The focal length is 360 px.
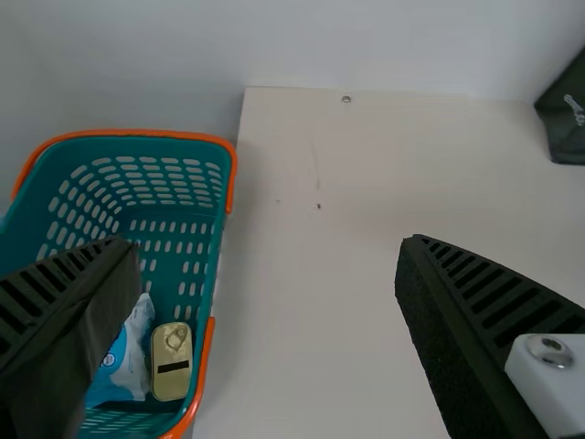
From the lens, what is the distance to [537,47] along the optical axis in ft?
1.67

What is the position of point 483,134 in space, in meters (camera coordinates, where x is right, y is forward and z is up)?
(0.298, 0.553, 0.123)

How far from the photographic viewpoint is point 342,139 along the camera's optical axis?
54.6 centimetres

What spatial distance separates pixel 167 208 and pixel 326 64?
14.39 inches

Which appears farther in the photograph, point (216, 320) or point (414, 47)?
point (414, 47)

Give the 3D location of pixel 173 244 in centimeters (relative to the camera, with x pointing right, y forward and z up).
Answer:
(-20.7, 61.9, -5.3)

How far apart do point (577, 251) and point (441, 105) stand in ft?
0.94

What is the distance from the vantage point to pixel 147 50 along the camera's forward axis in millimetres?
541

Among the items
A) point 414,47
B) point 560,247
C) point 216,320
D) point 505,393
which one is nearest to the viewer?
point 505,393

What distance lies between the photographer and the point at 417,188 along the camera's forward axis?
1.667 ft

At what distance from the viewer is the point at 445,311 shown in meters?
0.08

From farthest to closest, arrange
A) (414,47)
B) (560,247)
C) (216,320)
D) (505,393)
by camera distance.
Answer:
(414,47), (560,247), (216,320), (505,393)

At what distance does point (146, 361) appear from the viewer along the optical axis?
49.8 centimetres

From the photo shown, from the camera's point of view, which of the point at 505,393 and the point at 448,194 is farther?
the point at 448,194

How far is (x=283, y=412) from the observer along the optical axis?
0.38 meters

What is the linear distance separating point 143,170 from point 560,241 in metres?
0.61

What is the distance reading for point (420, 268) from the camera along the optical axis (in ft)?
0.32

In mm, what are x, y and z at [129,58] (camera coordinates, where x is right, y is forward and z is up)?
(-256, 553, 244)

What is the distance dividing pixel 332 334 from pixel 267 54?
1.345 ft

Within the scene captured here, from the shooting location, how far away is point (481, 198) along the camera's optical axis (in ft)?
1.65

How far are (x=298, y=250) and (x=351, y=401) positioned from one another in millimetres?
185

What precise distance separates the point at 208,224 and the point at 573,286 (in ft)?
1.78

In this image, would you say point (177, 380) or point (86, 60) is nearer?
point (177, 380)
